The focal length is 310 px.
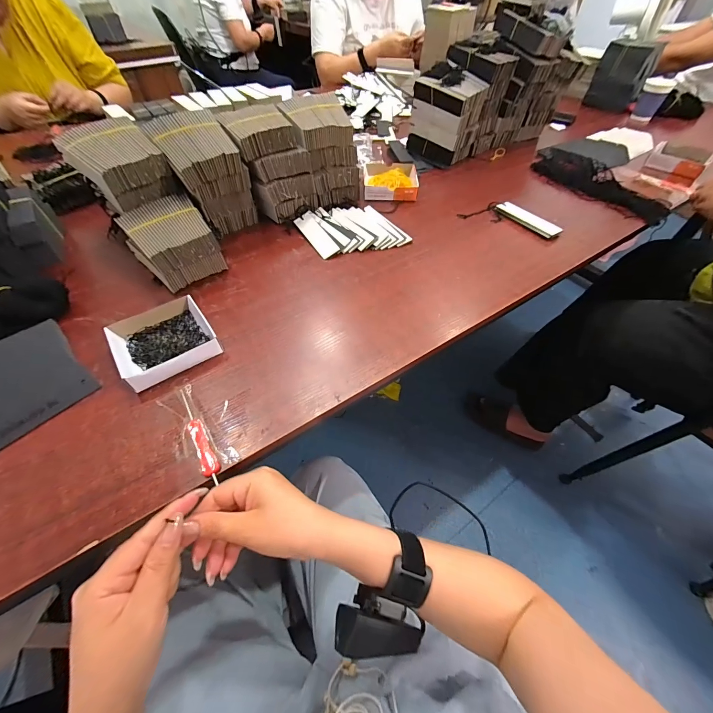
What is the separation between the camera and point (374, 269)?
498 millimetres

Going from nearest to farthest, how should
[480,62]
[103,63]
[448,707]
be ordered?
[448,707]
[480,62]
[103,63]

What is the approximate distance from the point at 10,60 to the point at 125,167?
1101 mm

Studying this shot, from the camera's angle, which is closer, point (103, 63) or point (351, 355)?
point (351, 355)

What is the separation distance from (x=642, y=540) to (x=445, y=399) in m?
0.670

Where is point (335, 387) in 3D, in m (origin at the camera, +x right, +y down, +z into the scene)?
(-0.024, 0.036, 0.356)

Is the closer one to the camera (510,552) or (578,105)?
(510,552)

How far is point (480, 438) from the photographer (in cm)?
105.3

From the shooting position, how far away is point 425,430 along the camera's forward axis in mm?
1071

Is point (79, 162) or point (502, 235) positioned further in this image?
point (502, 235)

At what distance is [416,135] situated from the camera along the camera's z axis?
758mm

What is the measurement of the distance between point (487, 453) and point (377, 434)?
0.373 metres

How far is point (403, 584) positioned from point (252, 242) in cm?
54.3

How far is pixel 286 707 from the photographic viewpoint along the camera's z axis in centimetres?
33.3

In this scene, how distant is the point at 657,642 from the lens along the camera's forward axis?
77.9 centimetres

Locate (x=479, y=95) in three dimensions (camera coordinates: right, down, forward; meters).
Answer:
(0.267, -0.568, 0.668)

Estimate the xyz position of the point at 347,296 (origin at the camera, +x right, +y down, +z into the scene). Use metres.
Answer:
(-0.013, -0.089, 0.450)

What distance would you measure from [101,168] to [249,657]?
0.659 meters

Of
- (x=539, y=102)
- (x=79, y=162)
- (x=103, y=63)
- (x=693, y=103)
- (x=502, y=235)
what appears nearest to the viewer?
(x=79, y=162)

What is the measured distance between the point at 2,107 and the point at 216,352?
1258 millimetres

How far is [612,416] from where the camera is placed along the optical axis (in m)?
1.195

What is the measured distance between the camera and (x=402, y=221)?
23.06 inches

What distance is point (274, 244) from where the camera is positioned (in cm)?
54.6
